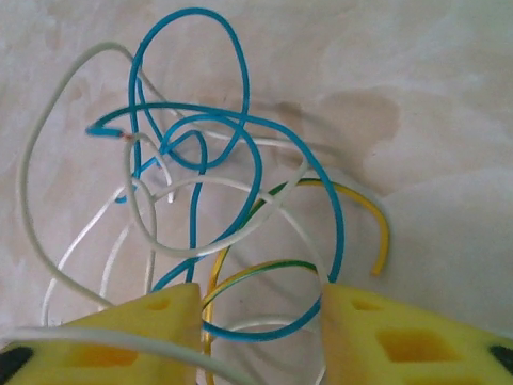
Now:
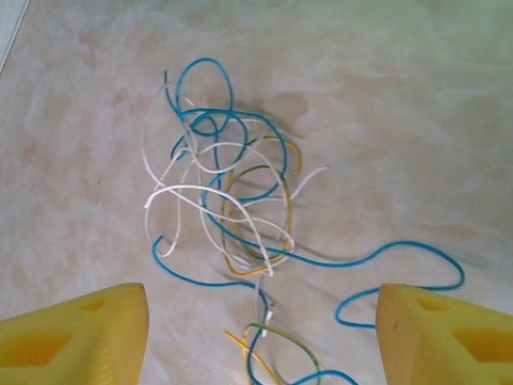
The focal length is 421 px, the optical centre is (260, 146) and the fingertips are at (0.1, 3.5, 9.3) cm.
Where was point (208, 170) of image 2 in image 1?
[169, 243]
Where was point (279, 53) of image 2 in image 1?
[339, 16]
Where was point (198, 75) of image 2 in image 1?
[189, 56]
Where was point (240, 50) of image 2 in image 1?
[266, 13]
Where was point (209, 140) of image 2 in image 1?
[192, 173]
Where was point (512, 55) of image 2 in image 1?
out of view
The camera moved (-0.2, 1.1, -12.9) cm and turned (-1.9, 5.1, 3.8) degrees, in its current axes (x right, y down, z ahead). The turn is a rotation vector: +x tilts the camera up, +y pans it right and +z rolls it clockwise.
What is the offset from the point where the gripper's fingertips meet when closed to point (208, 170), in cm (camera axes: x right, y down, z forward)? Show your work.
Same point in image 1: (169, 243)
Lens distortion: small
Without the rotation = (169, 243) rotated by (1.9, -5.1, -3.8) degrees = (136, 238)
Shift in x = 136 - 208 = -72 px
Pixels from centre = 136 - 260 = -124 px
Depth = (focal length * move right - pixels from centre * move ahead) / shift = (421 * (-0.2) - (-124) * (-12.9)) / (-72) = (-84.2 - 1599.6) / (-72) = -1683.8 / (-72) = 23.4 cm
Right of the camera = (x - centre x) * depth / focal length = (208 - 260) * 23.4 / 421 = -2.9 cm
Down from the camera = (y - centre y) * depth / focal length = (170 - 146) * 23.4 / 421 = 1.3 cm
Offset = (right, down, depth) - fingertips = (-2.9, 1.3, 23.4) - (0.1, 3.5, 9.3) = (-3.0, -2.2, 14.1) cm
Is that point where the fingertips would close? no
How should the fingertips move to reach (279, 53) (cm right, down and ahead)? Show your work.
Same point in image 1: (339, 16)
Lens distortion: small
Without the rotation = (339, 16) rotated by (1.9, -5.1, -3.8) degrees = (292, -2)
Shift in y = -2 - 53 = -55 px
Pixels from centre = -2 - 146 = -148 px
Depth = (focal length * move down - pixels from centre * move ahead) / shift = (421 * 1.1 - (-148) * (-12.9)) / (-55) = (463.1 - 1909.2) / (-55) = -1446.1 / (-55) = 26.3 cm
Right of the camera = (x - centre x) * depth / focal length = (279 - 260) * 26.3 / 421 = 1.2 cm
Down from the camera = (y - centre y) * depth / focal length = (53 - 146) * 26.3 / 421 = -5.8 cm
Offset = (right, down, depth) - fingertips = (1.2, -5.8, 26.3) - (0.1, 3.5, 9.3) = (1.1, -9.3, 17.0) cm
Is that point where the fingertips would close? no
